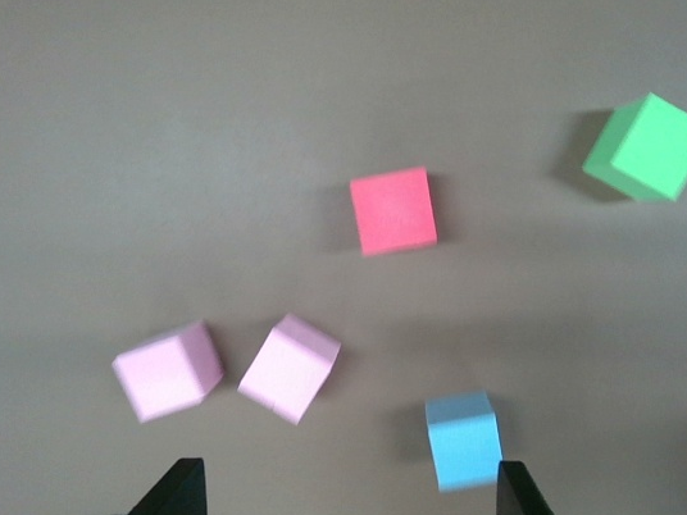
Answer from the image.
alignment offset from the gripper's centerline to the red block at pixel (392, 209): 1.8 cm to the right / 11.5 cm up
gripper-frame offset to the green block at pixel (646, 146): 21.7 cm to the right / 16.3 cm up / 23.7 cm forward
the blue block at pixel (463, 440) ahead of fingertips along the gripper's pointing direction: 26.7 cm
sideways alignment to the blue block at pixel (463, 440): 8.1 cm to the right
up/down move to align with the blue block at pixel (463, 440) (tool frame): 8.4 cm down
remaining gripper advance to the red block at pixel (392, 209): 24.8 cm
